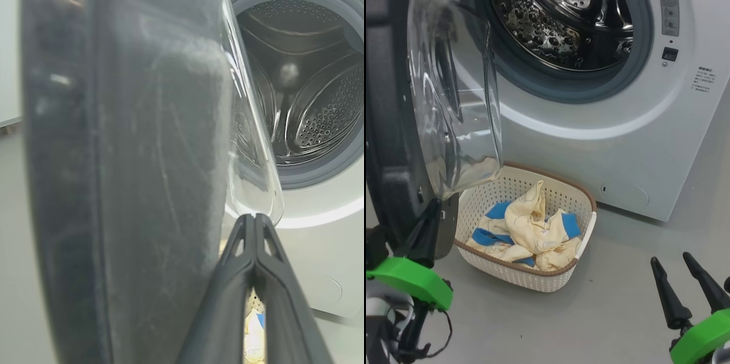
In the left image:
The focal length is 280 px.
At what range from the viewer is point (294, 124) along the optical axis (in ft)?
2.41

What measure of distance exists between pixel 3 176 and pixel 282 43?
956 millimetres

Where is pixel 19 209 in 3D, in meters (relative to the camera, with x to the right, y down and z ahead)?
(-0.449, 0.079, 0.913)

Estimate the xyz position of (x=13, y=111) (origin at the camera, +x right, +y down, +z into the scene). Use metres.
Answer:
(-0.644, -0.272, 1.260)

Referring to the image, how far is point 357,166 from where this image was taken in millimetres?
433

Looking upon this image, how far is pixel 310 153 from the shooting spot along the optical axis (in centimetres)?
48.3

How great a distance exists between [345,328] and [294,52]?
0.69 m

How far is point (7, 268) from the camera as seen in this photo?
73.0cm

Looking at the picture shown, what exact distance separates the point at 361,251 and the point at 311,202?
140 millimetres

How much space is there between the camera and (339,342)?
0.56m

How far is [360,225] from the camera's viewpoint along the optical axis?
0.46 meters

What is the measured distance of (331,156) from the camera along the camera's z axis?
1.473ft

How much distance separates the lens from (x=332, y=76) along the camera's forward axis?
0.68 m

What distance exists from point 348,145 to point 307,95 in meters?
0.35

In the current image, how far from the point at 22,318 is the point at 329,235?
0.62 meters

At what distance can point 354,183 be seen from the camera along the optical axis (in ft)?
1.47

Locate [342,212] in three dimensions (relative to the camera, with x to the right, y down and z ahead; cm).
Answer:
(29.1, 5.9, 46.9)
